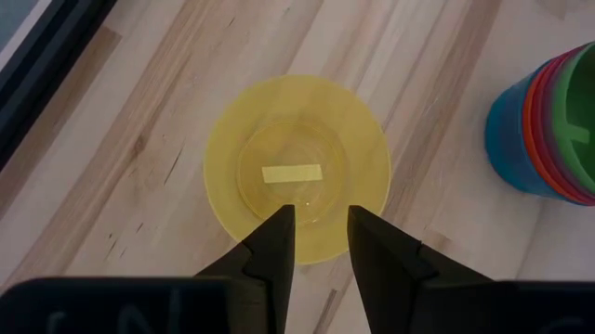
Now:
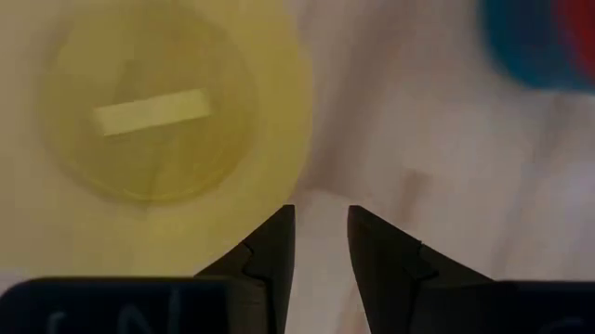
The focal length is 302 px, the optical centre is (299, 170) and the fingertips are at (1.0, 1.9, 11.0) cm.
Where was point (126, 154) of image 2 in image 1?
[273, 195]
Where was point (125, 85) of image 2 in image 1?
[280, 157]
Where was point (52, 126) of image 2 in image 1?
[239, 173]
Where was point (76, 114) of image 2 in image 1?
[252, 169]
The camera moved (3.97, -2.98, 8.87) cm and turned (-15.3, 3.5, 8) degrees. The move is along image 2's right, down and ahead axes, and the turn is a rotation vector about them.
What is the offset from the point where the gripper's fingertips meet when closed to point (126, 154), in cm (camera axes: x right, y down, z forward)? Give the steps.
Same point in image 1: (273, 195)
Lens distortion: small
Without the rotation = (273, 195) rotated by (15.3, -3.5, -8) degrees = (252, 119)
Parallax in x = 252 - 126 = 126 px
Pixels from centre = 252 - 299 = -47 px
Depth = (focal length * move right - pixels from centre * move ahead) / parallax = (302 * 3.97 - (-47) * 8.87) / 126 = (1198.94 - (-416.89)) / 126 = 1615.83 / 126 = 12.8 cm
Right of the camera = (x - centre x) * depth / focal length = (126 - 299) * 12.8 / 302 = -7.3 cm
Down from the camera = (y - centre y) * depth / focal length = (154 - 170) * 12.8 / 302 = -0.7 cm
Offset = (right, down, depth) - fingertips = (-7.3, -0.7, 12.8) - (1.0, 1.9, 11.0) = (-8.3, -2.6, 1.8) cm
Between the fingers? no
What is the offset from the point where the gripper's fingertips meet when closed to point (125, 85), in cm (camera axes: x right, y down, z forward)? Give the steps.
Same point in image 1: (280, 157)
Lens distortion: small
Without the rotation = (280, 157) rotated by (15.3, -3.5, -8) degrees = (252, 77)
Parallax in x = 252 - 125 = 127 px
Pixels from centre = 252 - 299 = -47 px
Depth = (focal length * move right - pixels from centre * move ahead) / parallax = (302 * 3.97 - (-47) * 8.87) / 127 = (1198.94 - (-416.89)) / 127 = 1615.83 / 127 = 12.7 cm
Right of the camera = (x - centre x) * depth / focal length = (125 - 299) * 12.7 / 302 = -7.3 cm
Down from the camera = (y - centre y) * depth / focal length = (85 - 170) * 12.7 / 302 = -3.6 cm
Offset = (right, down, depth) - fingertips = (-7.3, -3.6, 12.7) - (1.0, 1.9, 11.0) = (-8.3, -5.5, 1.7) cm
Between the fingers? no
